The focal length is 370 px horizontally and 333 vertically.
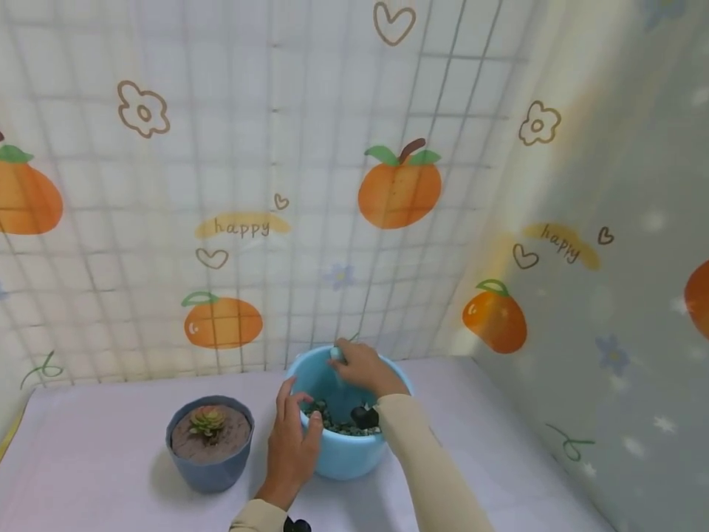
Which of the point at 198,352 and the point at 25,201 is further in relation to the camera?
the point at 198,352

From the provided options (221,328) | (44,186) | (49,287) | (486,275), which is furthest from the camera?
(486,275)

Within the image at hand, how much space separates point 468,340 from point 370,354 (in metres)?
0.426

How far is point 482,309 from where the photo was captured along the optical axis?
0.870 meters

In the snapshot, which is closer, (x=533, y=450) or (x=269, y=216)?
(x=269, y=216)

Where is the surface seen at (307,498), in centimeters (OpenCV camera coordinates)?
(-8.3, 44.8, 62.8)

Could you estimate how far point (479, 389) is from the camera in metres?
0.882

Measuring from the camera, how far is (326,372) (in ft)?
2.284

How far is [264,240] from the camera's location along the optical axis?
63.2 centimetres

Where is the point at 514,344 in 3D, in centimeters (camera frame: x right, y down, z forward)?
(33.3, 18.4, 81.8)

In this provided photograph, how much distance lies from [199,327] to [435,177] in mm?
549

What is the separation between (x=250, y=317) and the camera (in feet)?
2.410

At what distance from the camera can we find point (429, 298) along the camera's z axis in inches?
32.65

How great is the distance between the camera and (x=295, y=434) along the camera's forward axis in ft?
1.702

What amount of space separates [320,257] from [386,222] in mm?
137

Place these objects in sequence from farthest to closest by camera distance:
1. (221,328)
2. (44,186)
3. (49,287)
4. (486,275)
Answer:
1. (486,275)
2. (221,328)
3. (49,287)
4. (44,186)

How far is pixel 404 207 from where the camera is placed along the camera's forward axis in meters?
0.656

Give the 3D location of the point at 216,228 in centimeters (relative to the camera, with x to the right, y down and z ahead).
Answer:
(-23.2, -7.1, 59.4)

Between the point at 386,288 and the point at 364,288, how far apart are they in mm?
49

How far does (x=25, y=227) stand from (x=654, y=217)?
35.92 inches

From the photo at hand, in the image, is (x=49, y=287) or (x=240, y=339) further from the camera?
(x=240, y=339)

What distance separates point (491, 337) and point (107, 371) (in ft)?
2.796

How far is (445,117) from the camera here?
588 mm
